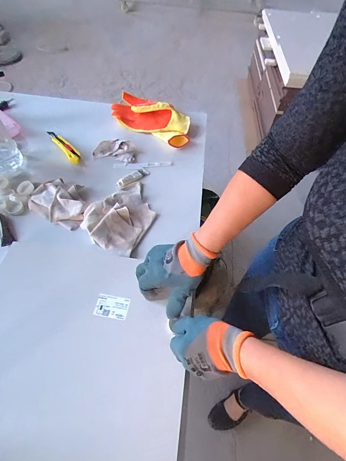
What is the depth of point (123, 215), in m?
0.59
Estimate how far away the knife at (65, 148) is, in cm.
73.7
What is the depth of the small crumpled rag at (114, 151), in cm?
72.6
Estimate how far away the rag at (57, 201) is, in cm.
61.8
